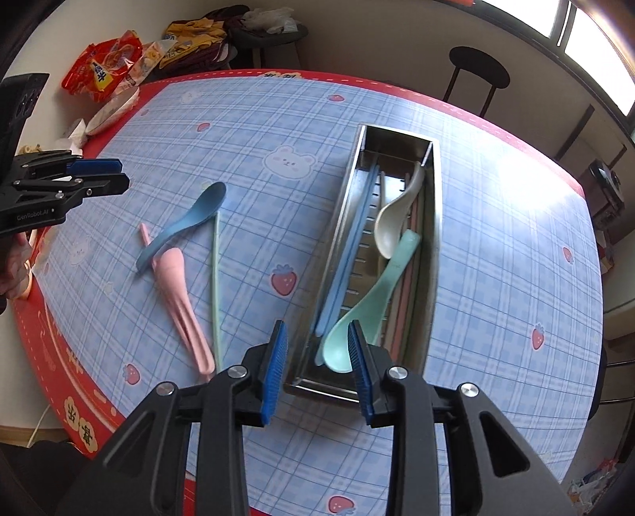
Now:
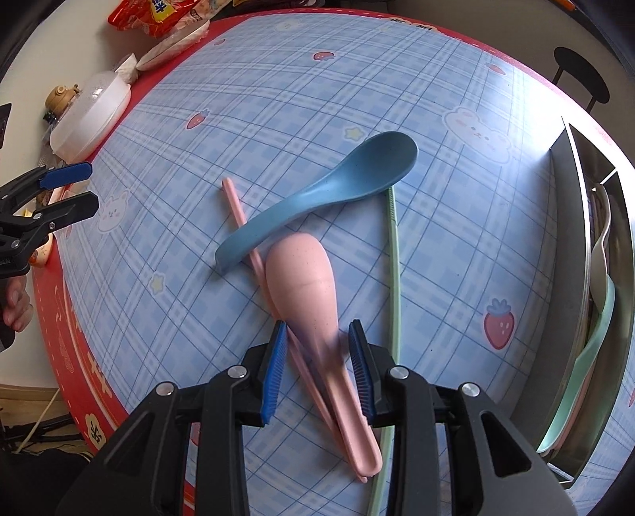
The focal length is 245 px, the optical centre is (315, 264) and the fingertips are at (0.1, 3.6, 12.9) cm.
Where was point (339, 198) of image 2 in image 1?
[188, 226]
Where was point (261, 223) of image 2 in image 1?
[154, 243]
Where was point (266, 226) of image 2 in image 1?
[156, 244]
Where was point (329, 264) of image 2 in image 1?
[183, 259]
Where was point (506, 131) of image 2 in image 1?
[315, 151]
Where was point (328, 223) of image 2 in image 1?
[187, 240]
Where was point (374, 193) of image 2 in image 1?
[205, 219]
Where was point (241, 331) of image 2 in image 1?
[148, 303]
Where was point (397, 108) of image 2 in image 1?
[235, 161]
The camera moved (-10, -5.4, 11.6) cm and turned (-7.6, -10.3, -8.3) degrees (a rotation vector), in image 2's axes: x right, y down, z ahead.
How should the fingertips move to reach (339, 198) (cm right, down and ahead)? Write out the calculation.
Match in image 1: (188, 226)
Lens distortion: too large to triangulate
Depth by eye ≈ 13.7 cm
Right of the camera = (x − centre x) × depth / focal length = (339 − 315) × 13.7 / 245 = 1.3 cm
Down from the camera = (y − centre y) × depth / focal length = (198 − 264) × 13.7 / 245 = -3.7 cm
Offset = (right, down, depth) − fingertips = (1.3, -3.7, 13.7) − (0.1, 3.6, 12.9) = (1.2, -7.3, 0.8) cm
Between the fingers? no
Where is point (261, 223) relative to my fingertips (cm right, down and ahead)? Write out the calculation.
Match in image 1: (154, 243)
Lens distortion: too large to triangulate
Depth by eye ≈ 13.6 cm
Right of the camera = (x − centre x) × depth / focal length = (261 − 315) × 13.6 / 245 = -3.0 cm
Down from the camera = (y − centre y) × depth / focal length = (223 − 264) × 13.6 / 245 = -2.3 cm
Offset = (right, down, depth) − fingertips = (-3.0, -2.3, 13.6) − (0.1, 3.6, 12.9) = (-3.1, -5.9, 0.7) cm
Between the fingers? no
